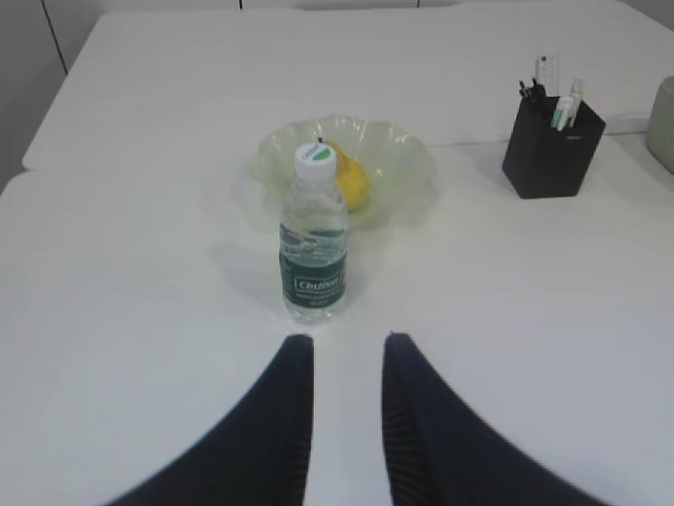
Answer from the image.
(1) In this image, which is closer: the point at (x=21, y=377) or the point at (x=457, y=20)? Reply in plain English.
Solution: The point at (x=21, y=377) is closer.
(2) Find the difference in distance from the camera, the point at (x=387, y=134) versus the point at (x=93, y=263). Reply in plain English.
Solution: The point at (x=387, y=134) is 0.124m farther back.
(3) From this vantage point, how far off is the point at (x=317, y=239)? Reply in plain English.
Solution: 0.416m, roughly.
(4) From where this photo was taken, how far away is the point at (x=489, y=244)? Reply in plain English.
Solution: I'd estimate 0.583m.
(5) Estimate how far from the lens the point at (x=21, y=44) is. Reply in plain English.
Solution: Maybe 1.137m.
